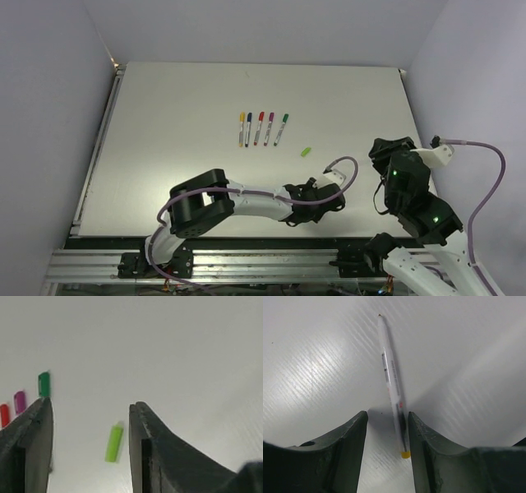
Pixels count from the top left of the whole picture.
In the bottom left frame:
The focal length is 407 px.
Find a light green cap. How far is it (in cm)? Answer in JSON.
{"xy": [113, 441], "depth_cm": 46.2}
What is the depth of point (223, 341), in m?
0.425
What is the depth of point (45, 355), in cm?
59.0
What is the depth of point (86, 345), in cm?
54.6
